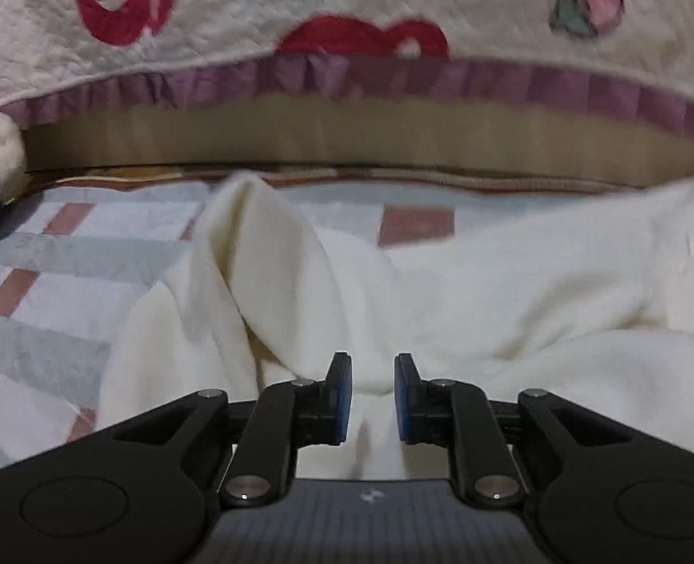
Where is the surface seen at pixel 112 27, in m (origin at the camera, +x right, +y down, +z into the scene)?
(-0.286, -0.299, 0.383)

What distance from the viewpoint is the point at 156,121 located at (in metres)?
0.482

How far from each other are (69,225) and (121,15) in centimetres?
26.9

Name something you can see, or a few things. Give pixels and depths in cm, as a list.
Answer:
- striped bed sheet (24,311): 35.7 cm
- cream fleece garment (564,300): 25.2 cm

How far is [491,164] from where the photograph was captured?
437mm

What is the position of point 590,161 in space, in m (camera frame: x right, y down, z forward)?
(0.269, -0.133, 0.402)

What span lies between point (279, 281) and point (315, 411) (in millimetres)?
167

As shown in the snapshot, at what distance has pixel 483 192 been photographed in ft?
1.375

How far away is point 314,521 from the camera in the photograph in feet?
0.180

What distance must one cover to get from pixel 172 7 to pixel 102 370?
342 millimetres

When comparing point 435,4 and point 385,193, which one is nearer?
point 435,4

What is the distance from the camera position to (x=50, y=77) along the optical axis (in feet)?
1.414

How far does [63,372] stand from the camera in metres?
0.301

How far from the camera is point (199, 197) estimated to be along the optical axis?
0.461 metres

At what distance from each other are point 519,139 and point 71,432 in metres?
0.499

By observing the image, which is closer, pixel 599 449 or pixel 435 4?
pixel 599 449

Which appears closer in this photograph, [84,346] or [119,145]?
[84,346]

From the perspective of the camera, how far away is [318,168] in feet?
1.574
